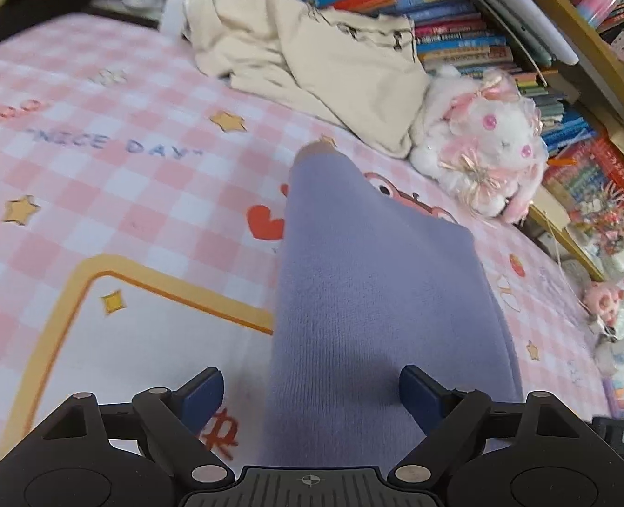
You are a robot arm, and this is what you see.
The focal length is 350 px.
The bookshelf at [451, 23] has a depth from the camera of thirty-nine centimetres.
In camera coordinates, the crumpled beige garment at [325, 56] has a depth of thirty-seven centimetres.
In this image, the depth of the pink checked sheet at [79, 191] is roughly nineteen centimetres.
A straight line from the folded purple garment at [381, 303] to the bookshelf at [451, 23] would be forty-five centimetres long.
Comparing the folded purple garment at [381, 303] and the white plush rabbit at [484, 144], the more distant object is the white plush rabbit.
The spot at [88, 403] lies at roughly eight centimetres from the camera.
The distance from the camera to the spot at [520, 439] is six centimetres.
